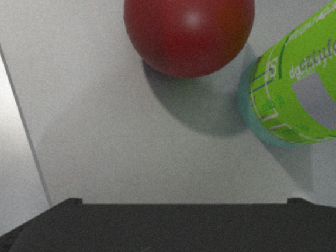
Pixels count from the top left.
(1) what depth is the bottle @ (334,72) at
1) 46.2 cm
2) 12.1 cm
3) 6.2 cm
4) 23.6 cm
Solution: 2
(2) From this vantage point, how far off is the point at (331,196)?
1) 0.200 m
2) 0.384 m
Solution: 1
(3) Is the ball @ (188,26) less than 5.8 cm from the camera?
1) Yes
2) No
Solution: 2
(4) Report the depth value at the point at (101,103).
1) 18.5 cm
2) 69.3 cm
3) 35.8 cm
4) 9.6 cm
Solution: 1
